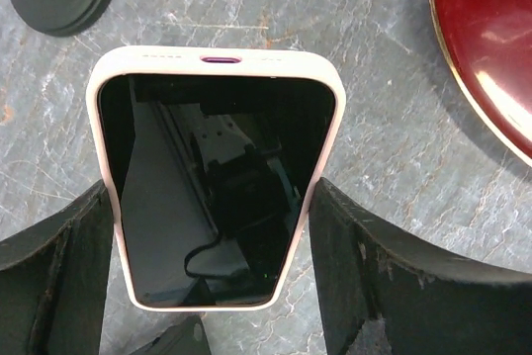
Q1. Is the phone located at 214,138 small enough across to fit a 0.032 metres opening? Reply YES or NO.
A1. NO

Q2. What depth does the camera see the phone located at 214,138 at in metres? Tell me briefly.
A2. Roughly 0.122 metres.

